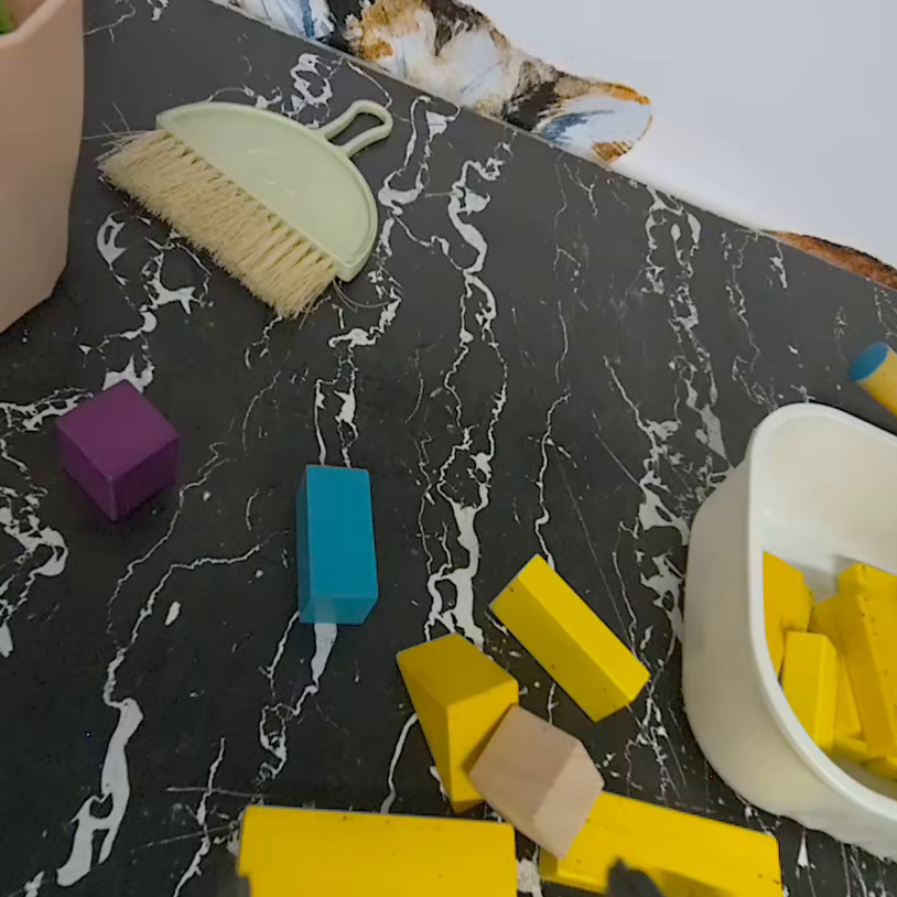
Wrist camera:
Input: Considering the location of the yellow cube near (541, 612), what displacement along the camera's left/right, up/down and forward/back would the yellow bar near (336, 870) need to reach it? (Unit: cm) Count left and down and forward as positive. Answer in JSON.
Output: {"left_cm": -7, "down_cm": -7, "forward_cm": 5}
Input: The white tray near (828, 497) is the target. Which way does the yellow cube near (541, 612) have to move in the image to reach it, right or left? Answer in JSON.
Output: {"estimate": "right"}
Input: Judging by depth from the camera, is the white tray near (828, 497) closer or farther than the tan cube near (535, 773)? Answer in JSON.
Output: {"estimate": "farther"}
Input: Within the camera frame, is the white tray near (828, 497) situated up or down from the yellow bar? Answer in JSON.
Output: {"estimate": "up"}
